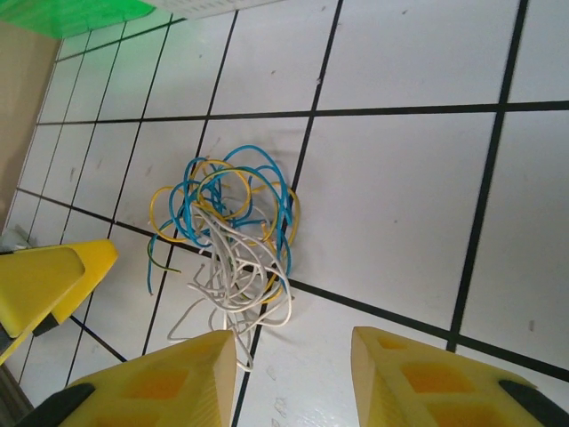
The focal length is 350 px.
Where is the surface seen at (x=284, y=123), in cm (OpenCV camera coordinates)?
(0.0, -6.0, 22.4)

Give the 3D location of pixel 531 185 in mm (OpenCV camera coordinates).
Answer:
(98, -13, 138)

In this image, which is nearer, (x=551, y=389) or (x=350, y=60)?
(x=551, y=389)

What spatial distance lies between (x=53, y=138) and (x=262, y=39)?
0.364 meters

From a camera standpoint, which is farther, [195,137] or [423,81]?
[195,137]

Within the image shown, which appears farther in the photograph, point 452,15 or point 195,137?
point 195,137

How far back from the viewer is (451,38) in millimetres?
170

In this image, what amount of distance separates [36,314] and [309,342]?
0.124 m

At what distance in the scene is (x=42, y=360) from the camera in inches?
14.05

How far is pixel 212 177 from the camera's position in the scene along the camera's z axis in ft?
0.728

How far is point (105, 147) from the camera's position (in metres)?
0.370

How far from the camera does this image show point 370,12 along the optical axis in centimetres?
20.1

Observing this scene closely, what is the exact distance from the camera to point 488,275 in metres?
0.141

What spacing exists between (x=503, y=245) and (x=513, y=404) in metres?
0.100

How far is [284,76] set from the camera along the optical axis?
0.232 meters

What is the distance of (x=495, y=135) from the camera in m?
0.150

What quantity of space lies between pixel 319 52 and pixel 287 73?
25mm

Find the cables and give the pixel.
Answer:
[233, 235]
